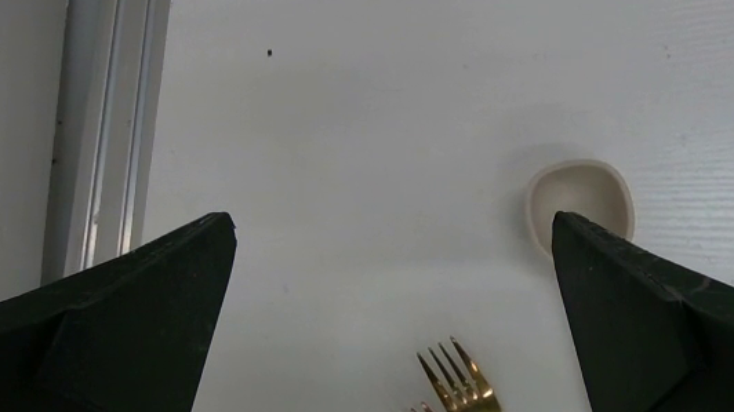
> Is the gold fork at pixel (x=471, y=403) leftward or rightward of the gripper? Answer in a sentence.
The gold fork at pixel (x=471, y=403) is positioned to the gripper's right.
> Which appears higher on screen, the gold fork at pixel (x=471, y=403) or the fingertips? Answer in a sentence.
In the picture, the fingertips appear higher than the gold fork at pixel (x=471, y=403).
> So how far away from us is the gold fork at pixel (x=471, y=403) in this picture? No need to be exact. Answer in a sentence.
The camera sees the gold fork at pixel (x=471, y=403) at a depth of 247 mm.
